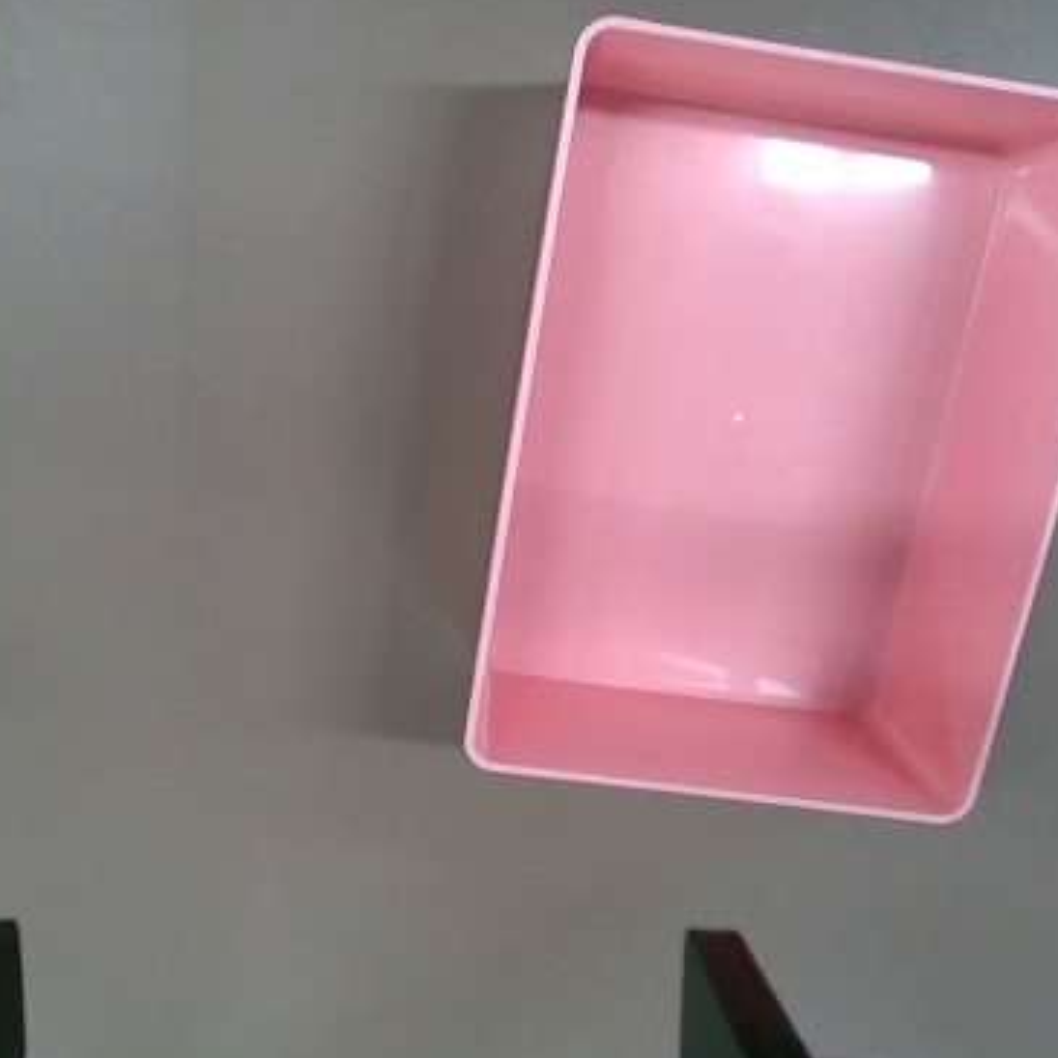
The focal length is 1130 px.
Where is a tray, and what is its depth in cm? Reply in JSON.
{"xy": [830, 273], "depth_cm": 55.4}
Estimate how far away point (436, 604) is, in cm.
59.6
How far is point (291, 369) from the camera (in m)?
0.56
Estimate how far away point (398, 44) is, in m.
0.52
